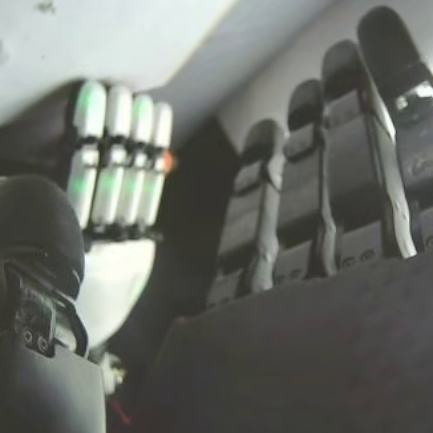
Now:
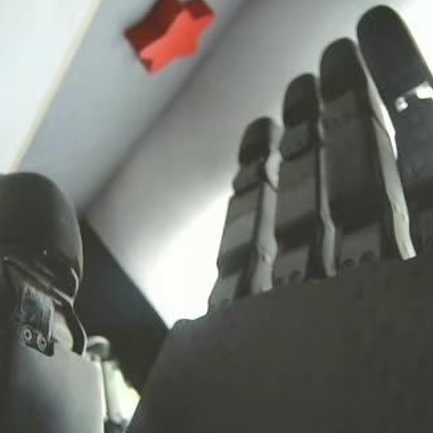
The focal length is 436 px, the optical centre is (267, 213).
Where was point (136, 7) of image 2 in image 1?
out of view
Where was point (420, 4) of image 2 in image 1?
out of view
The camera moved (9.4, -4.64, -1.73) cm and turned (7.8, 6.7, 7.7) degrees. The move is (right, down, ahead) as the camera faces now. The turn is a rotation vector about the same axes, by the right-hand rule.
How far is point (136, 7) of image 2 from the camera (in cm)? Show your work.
Same point in image 1: out of view, so can't triangulate
Depth by eye ~ 25.9 cm
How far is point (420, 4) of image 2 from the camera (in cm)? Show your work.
Same point in image 1: out of view, so can't triangulate
Depth by eye ~ 32.3 cm
